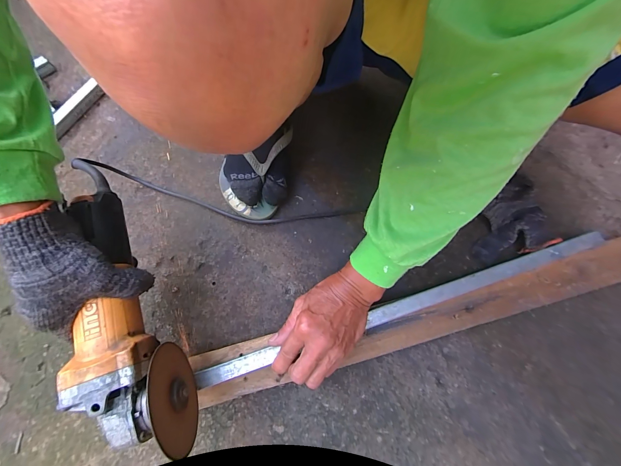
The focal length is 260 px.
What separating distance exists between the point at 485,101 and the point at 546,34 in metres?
0.04

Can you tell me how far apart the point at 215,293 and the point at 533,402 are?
1.459 ft

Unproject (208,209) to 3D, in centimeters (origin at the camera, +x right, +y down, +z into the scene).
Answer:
(-16.6, -3.7, 42.9)

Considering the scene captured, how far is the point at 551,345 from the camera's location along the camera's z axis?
363 millimetres

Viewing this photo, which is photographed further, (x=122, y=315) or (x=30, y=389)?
(x=30, y=389)

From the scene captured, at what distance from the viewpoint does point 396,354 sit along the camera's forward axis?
358mm

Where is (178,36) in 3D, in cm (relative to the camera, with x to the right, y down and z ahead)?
(-3.5, -5.3, 7.1)

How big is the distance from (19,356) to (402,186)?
0.53m

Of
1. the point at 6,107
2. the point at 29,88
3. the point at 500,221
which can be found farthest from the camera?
the point at 500,221

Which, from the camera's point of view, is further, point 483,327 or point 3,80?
point 483,327

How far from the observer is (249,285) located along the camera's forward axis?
0.39 m

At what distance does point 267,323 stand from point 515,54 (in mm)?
367

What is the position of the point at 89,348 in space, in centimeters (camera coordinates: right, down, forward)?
(-20.6, 10.7, 24.7)

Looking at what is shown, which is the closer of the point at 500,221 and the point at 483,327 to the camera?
the point at 483,327

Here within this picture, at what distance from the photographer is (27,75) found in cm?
24.3

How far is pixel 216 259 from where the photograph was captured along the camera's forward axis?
0.40 meters

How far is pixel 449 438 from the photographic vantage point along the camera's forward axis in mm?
327

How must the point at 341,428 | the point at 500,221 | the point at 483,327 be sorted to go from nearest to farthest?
the point at 341,428
the point at 483,327
the point at 500,221

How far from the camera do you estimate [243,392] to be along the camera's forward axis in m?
0.33

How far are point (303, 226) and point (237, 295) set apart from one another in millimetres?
142

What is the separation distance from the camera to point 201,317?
1.224 ft

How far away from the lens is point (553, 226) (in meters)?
0.41

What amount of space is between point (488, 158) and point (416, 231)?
0.08 metres
